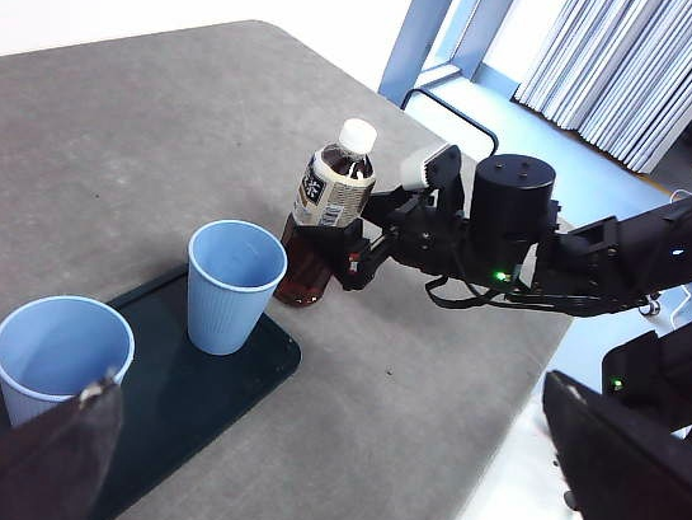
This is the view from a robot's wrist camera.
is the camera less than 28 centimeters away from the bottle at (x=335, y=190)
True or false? false
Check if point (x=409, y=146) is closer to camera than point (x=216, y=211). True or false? false
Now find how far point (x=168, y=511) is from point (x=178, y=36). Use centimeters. I get 81.6 centimeters.
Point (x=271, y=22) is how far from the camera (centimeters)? That's 120.2 centimeters.
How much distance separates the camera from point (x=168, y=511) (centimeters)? Close to 43.1 centimeters.
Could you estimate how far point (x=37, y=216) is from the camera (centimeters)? I'd say 59.2 centimeters.
